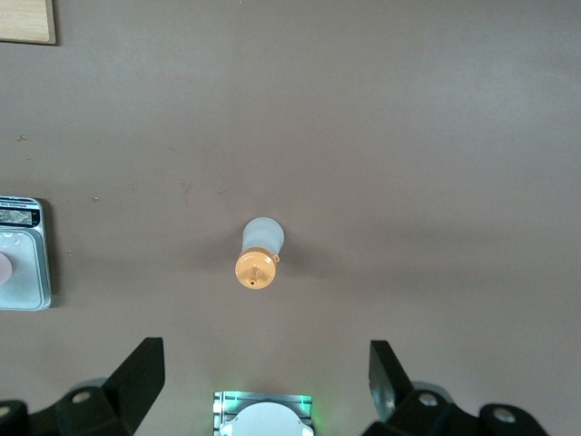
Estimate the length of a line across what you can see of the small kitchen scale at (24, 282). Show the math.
Actual span ≈ 19.5 cm
Edge pixels: (25, 198), (25, 310)
Span in pixels = 310 - 198 = 112 px
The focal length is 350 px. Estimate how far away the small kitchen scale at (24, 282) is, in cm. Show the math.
Distance from the camera = focal length × actual span / span in pixels = 350 × 19.5 / 112 = 60.9 cm
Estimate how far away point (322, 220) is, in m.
0.610
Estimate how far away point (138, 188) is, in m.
0.592
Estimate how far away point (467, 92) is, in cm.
56.0
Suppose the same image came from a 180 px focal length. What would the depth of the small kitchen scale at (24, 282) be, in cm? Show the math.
Distance from the camera = focal length × actual span / span in pixels = 180 × 19.5 / 112 = 31.3 cm
